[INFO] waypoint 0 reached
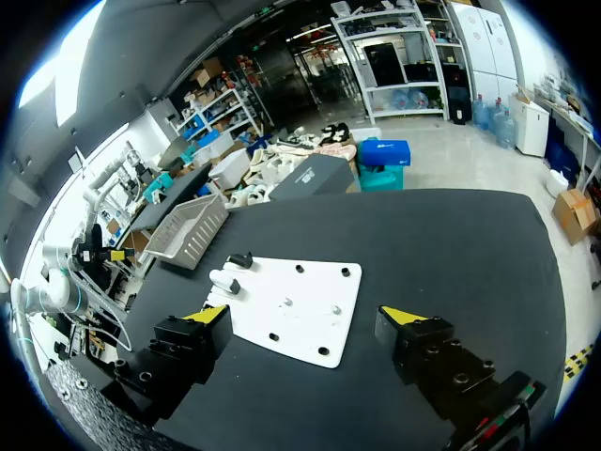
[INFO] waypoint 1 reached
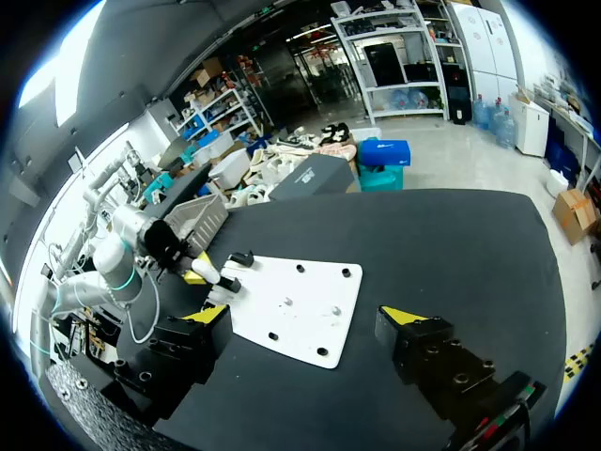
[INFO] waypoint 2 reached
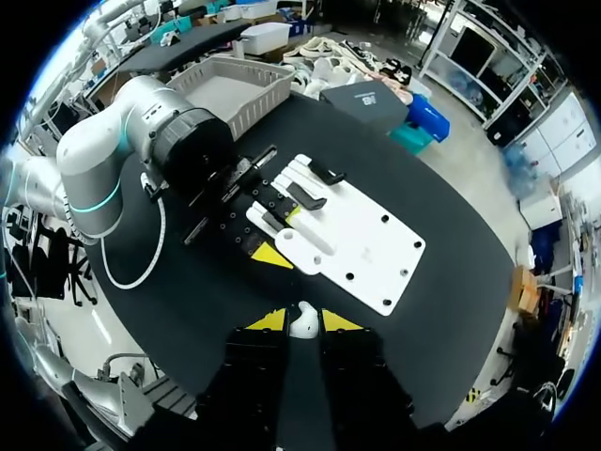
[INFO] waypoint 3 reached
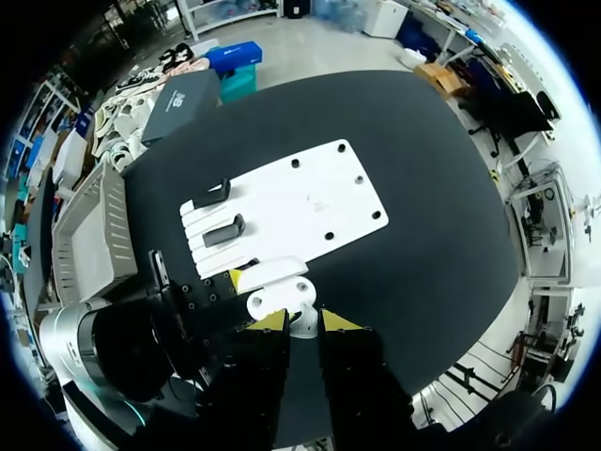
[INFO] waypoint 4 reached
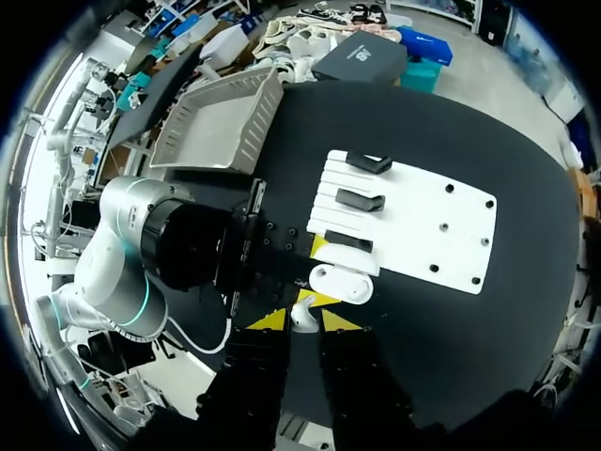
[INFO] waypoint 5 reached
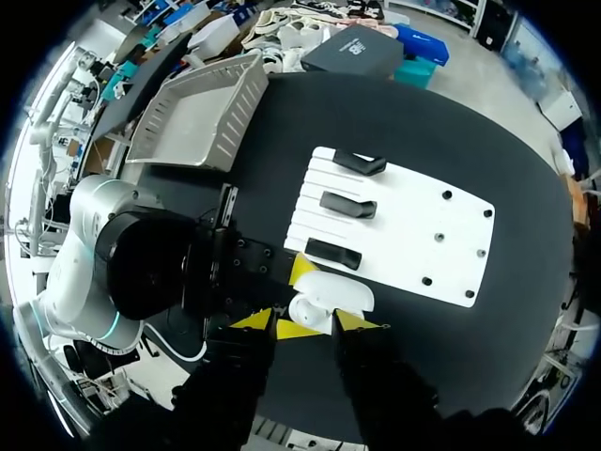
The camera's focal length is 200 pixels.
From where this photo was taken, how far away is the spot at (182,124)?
It's 367 mm away.

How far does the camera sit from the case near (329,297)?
Roughly 111 mm.

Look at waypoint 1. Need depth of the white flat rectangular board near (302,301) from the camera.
Roughly 291 mm.

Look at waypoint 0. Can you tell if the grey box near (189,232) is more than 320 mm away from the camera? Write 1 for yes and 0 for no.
1

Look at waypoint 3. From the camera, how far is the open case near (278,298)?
The camera is 134 mm from the open case near (278,298).

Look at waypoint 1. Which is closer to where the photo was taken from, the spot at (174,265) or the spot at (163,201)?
That would be the spot at (174,265).

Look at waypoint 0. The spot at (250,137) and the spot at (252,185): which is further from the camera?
The spot at (250,137) is more distant.

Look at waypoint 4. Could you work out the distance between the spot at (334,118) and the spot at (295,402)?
approx 554 mm

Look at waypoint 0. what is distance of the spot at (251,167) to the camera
Roughly 1144 mm.

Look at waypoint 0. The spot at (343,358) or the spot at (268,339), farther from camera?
Looks like the spot at (268,339).

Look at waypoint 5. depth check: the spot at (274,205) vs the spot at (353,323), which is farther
The spot at (274,205) is the farther one.

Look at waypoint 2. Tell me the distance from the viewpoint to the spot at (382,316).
Maybe 301 mm.

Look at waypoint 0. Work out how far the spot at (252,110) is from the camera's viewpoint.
Maybe 2997 mm.

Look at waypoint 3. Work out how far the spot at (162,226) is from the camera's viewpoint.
Around 279 mm.

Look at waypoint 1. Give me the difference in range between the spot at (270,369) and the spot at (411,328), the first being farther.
The spot at (270,369) is farther by 172 mm.

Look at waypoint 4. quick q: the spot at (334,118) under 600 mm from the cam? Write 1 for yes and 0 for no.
1

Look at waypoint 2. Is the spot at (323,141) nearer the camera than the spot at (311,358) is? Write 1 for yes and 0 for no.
0

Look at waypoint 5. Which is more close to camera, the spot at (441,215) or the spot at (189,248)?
The closer one is the spot at (189,248).

